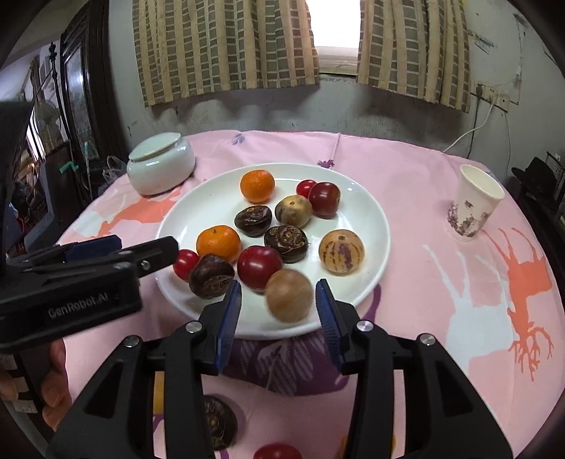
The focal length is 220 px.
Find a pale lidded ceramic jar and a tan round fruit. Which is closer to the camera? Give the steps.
Pale lidded ceramic jar: pixel (160, 167), depth: about 31.5 cm
Tan round fruit: pixel (289, 294), depth: about 14.1 cm
Comparison: 14.1 < 31.5
Closer: tan round fruit
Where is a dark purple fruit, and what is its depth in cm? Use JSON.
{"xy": [211, 276], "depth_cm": 16.5}
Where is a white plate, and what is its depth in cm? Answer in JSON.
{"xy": [367, 215], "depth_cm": 23.4}
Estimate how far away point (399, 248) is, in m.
0.220
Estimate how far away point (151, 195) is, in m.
0.347
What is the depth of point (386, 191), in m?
0.295
